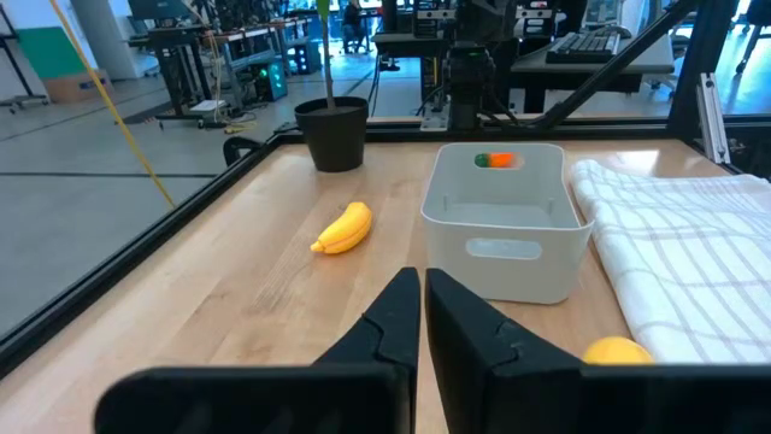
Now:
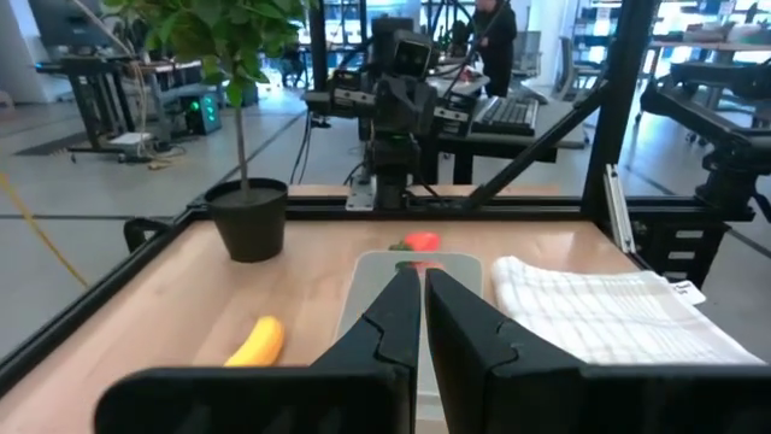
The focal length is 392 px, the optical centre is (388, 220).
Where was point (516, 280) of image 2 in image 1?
[595, 179]
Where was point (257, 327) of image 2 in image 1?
[348, 209]
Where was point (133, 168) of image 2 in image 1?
[211, 132]
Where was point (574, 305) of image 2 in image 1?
[657, 199]
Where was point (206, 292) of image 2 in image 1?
[298, 193]
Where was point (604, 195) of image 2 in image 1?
[695, 108]
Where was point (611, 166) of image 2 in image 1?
[706, 76]
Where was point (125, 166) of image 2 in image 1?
[205, 131]
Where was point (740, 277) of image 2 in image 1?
out of view
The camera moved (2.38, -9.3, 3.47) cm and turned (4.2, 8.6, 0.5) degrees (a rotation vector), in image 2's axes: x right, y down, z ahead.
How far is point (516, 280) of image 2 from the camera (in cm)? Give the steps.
In image 1: (595, 179)
Lens distortion: small
With the camera's turn undone = (595, 179) rotated by (-4.2, -8.6, -0.5) degrees = (524, 208)
Shift in y = 208 − 280 = -72 px
Pixels from centre = 208 − 220 = -12 px
Depth = (focal length × move down − pixels from centre × move ahead) ÷ shift = (392 × (-9.3) − (-12) × 3.47) ÷ (-72) = (-3645.6 − (-41.64)) ÷ (-72) = -3603.96 ÷ (-72) = 50.1 cm
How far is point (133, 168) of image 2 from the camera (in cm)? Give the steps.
In image 1: (211, 132)
Lens distortion: small
With the camera's turn undone = (211, 132) rotated by (-4.2, -8.6, -0.5) degrees = (137, 158)
Shift in y = 158 − 168 = -10 px
Pixels from centre = 158 − 220 = -62 px
Depth = (focal length × move down − pixels from centre × move ahead) ÷ shift = (392 × (-9.3) − (-62) × 3.47) ÷ (-10) = (-3645.6 − (-215.14)) ÷ (-10) = -3430.46 ÷ (-10) = 343.0 cm
